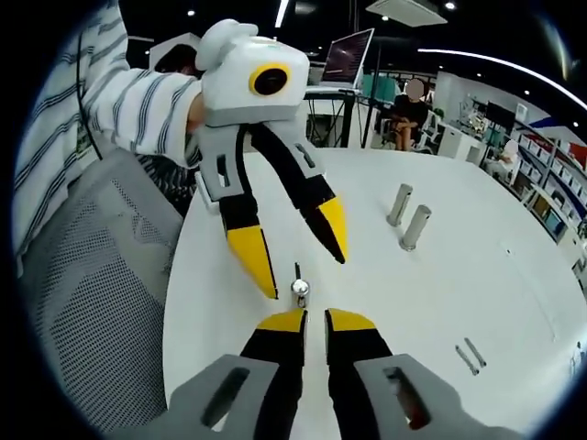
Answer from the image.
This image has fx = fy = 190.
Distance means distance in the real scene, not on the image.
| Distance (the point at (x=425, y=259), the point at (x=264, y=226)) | 9.1in |
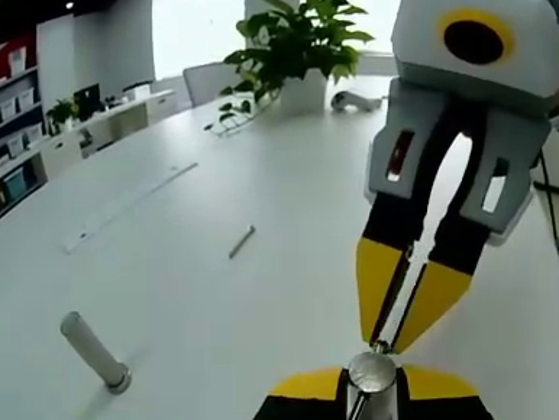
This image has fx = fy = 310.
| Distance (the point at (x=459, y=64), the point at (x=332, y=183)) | 12.5in |
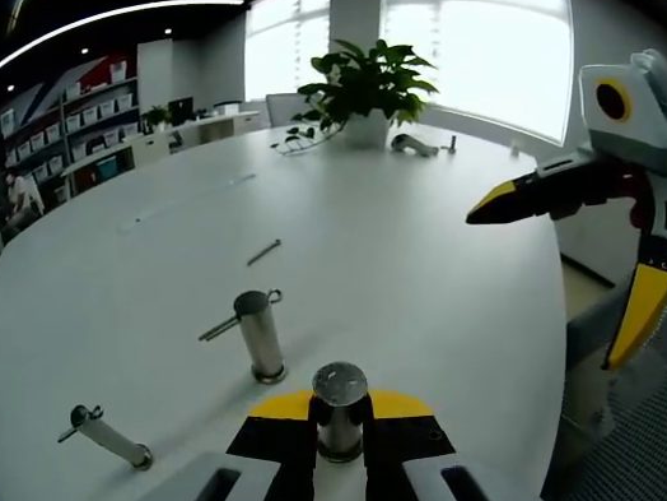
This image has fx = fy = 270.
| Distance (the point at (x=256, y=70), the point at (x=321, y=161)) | 151.1in |
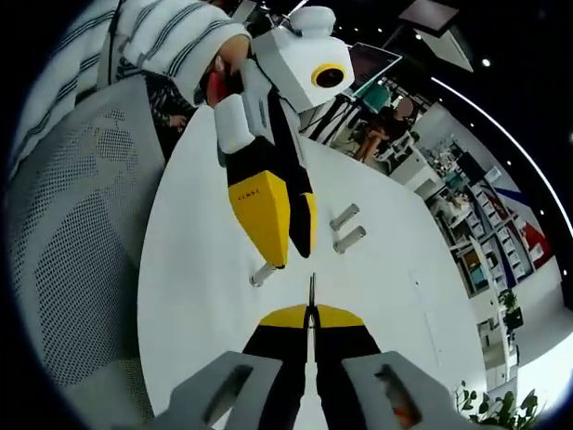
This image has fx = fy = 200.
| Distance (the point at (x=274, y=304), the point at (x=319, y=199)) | 9.9in |
